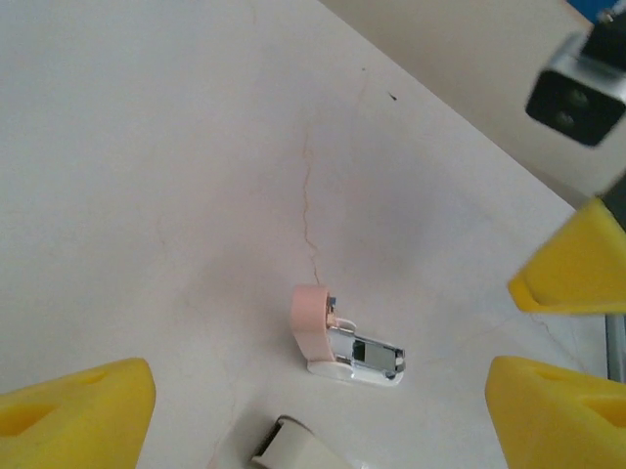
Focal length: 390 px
How far is the surface at 142,405 from the surface at 201,109, in cm?

23.0 cm

For this image, determine the depth of the surface at 412,21. In cm, please.

44.3 cm

The surface at 397,272 or the surface at 176,238, which one's closer?

the surface at 176,238

Find the depth of the surface at 201,109. In cm, please.

27.6 cm

